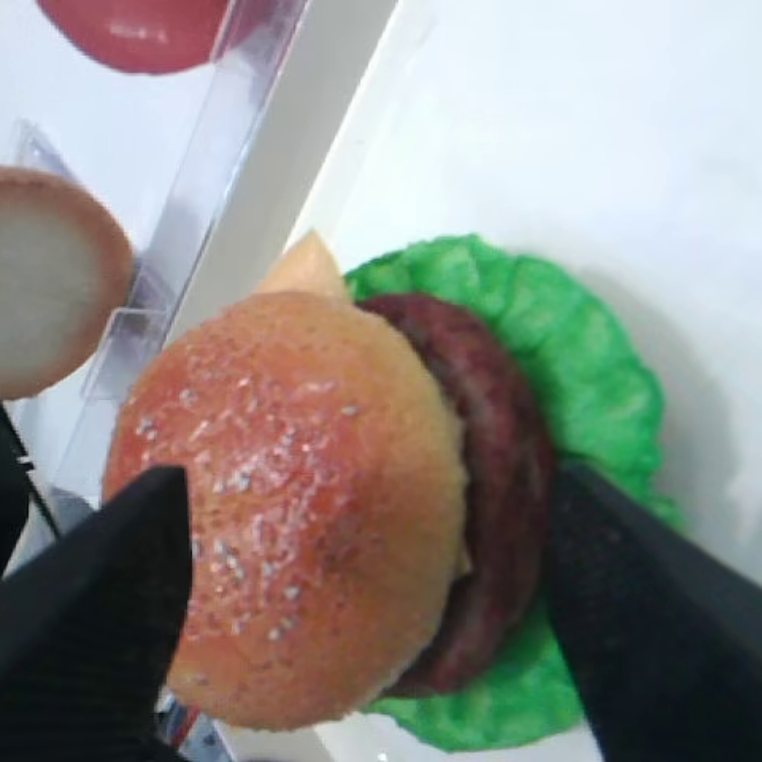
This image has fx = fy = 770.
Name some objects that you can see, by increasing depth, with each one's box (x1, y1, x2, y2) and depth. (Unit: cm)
round bread bun: [103, 292, 467, 730]; 14.7 cm
brown burger patty: [359, 294, 552, 697]; 15.7 cm
green lettuce: [346, 235, 681, 752]; 15.8 cm
yellow cheese slice: [254, 230, 473, 578]; 18.6 cm
red tomato: [38, 0, 229, 75]; 24.4 cm
clear plastic tray: [10, 0, 308, 508]; 36.5 cm

